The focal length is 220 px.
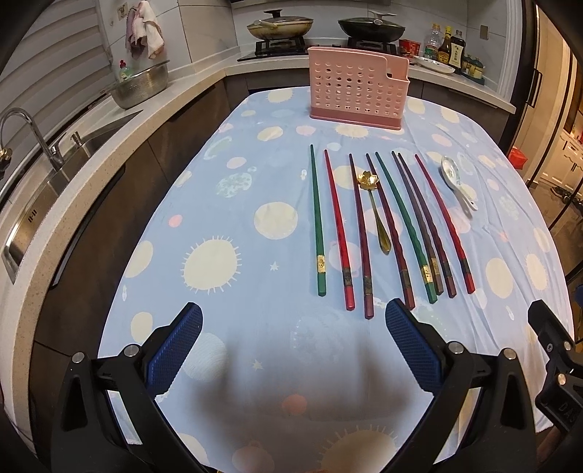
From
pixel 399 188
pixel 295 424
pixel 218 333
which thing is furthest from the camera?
pixel 399 188

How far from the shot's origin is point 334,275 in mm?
204

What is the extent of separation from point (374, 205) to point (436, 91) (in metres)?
0.815

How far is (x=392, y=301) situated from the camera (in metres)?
0.104

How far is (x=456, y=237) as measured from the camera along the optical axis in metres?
0.212

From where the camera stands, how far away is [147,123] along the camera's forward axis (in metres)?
0.396

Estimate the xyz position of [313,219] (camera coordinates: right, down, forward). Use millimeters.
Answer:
(24, -18, 245)

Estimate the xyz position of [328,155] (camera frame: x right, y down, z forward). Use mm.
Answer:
(54, -119, 315)

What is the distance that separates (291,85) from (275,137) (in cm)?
56.6

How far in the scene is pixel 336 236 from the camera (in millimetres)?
230

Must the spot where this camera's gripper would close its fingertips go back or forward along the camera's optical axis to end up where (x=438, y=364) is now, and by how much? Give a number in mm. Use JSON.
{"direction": "back", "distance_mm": 74}

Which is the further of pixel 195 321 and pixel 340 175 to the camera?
pixel 340 175

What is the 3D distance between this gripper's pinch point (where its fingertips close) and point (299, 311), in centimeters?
6.4

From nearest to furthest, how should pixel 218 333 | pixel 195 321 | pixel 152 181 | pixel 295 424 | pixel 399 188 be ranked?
pixel 195 321
pixel 295 424
pixel 218 333
pixel 399 188
pixel 152 181

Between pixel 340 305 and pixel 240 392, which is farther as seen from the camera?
pixel 340 305

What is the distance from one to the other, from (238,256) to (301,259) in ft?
0.208

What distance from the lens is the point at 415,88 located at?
0.638 meters

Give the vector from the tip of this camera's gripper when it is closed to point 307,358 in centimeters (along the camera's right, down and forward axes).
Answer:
(1.3, 6.4, 3.1)

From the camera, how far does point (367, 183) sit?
26.7cm

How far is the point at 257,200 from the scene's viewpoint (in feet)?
0.881

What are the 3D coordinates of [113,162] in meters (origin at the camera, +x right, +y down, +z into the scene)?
(-0.358, -0.147, 0.325)

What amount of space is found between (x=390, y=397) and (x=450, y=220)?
21.3cm

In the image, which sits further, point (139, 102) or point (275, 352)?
point (139, 102)

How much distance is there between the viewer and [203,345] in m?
0.171

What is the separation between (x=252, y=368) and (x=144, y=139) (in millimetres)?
511

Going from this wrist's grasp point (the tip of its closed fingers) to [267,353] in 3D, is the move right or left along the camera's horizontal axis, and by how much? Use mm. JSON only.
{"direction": "left", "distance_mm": 20}

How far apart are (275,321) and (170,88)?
83.5cm
